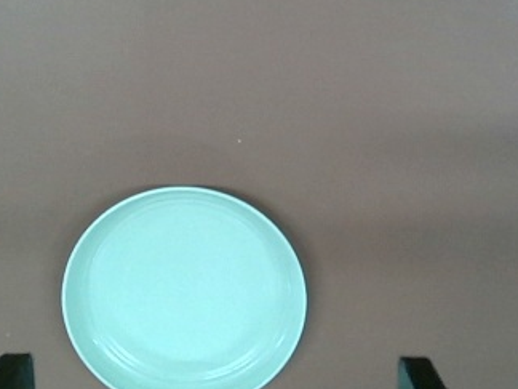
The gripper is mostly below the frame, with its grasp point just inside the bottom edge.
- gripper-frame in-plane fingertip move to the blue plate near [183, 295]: 53 mm to the left, 108 mm down
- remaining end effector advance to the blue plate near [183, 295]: 350 mm
